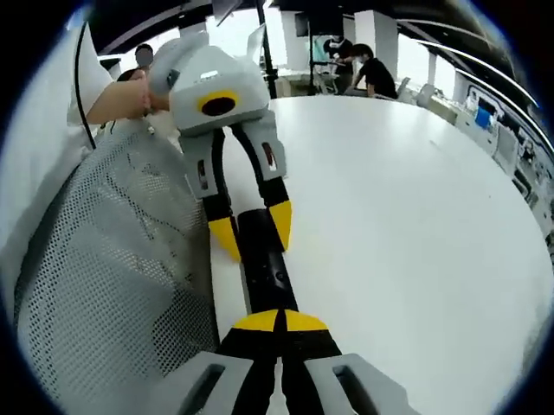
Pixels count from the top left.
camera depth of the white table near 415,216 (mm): 190
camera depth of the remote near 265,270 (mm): 157
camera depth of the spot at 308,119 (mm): 406
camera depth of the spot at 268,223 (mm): 193
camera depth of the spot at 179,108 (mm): 90
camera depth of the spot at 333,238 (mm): 184
